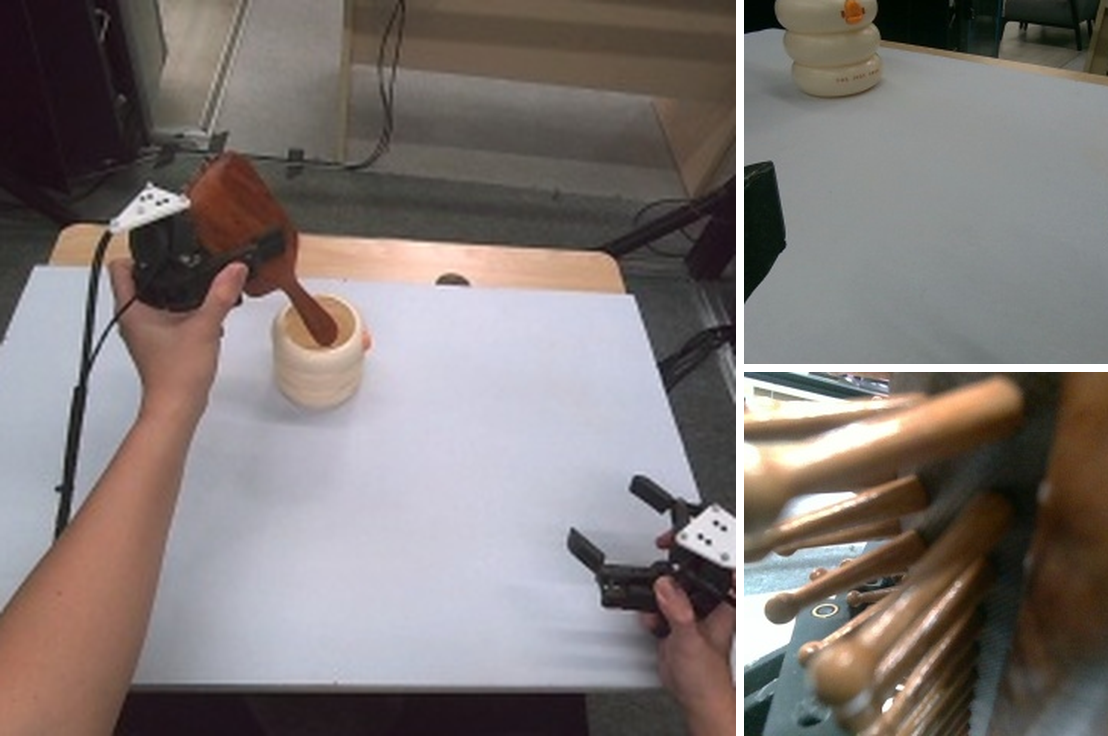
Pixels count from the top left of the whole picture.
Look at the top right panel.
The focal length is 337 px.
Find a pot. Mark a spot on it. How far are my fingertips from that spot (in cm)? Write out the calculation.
Where the fingertips would meet: at (950, 198), depth ≈ 11.2 cm
Pot: at (832, 56), depth ≈ 33.7 cm
Ahead = object depth - fingertip depth = 33.7 - 11.2 = 22.5 cm
Right of the fingertips ≈ -10.1 cm
Down from the fingertips ≈ -13.0 cm
Distance = √(ahead² + right² + down²) = √(22.5² + (-10.1)² + (-13.0)²) = 27.9 cm
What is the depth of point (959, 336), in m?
0.143
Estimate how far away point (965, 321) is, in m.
0.148
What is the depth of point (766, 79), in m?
0.422
